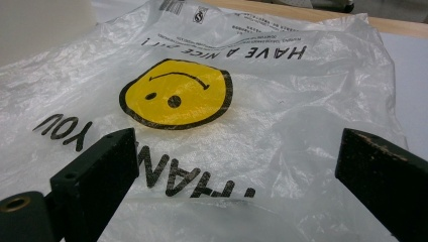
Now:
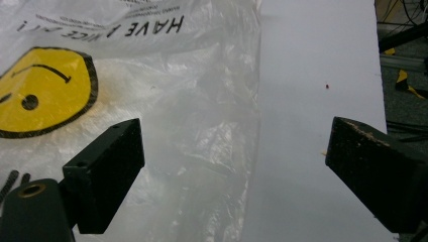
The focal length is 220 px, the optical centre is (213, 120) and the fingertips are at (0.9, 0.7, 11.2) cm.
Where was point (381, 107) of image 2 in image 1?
out of view
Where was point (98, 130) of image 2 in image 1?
[231, 131]
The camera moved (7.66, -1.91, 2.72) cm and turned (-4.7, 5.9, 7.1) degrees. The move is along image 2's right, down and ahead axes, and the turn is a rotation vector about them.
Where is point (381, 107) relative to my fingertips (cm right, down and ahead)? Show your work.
Same point in image 1: out of view, so can't triangulate
Depth ≈ 18.1 cm
Right of the camera = (x - centre x) × depth / focal length = (381 - 213) × 18.1 / 220 = 13.8 cm
Down from the camera = (y - centre y) × depth / focal length = (107 - 120) × 18.1 / 220 = -1.1 cm
Offset = (right, down, depth) - fingertips = (13.8, -1.1, 18.1) - (0.9, 0.7, 11.2) = (12.9, -1.8, 6.9) cm
Is that point where the fingertips would close? no
